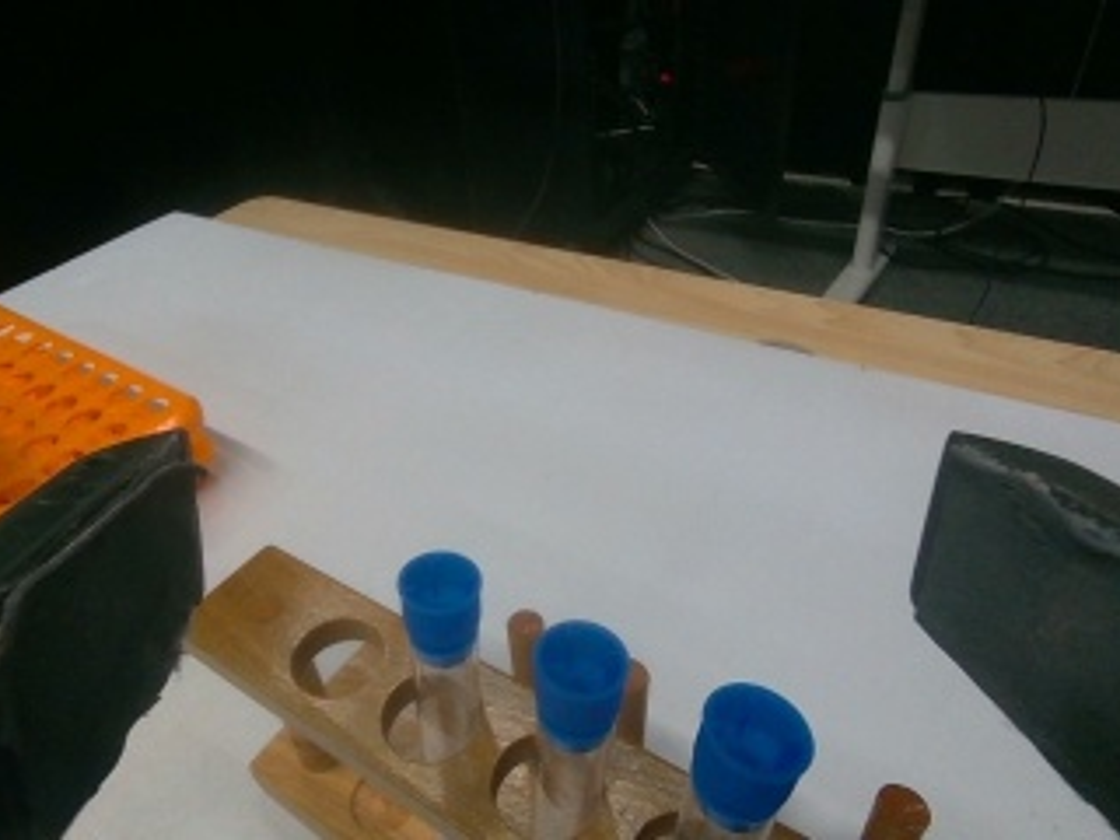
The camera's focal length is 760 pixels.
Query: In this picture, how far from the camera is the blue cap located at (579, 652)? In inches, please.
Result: ~5.2 inches.
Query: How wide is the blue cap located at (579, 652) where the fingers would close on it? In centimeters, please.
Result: ~1.4 centimeters.
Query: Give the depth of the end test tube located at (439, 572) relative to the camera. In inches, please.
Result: ~5.9 inches.
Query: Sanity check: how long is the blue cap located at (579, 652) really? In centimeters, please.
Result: ~2.1 centimeters.
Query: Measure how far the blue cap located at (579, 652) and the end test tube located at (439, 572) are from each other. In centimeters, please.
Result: ~3.3 centimeters.
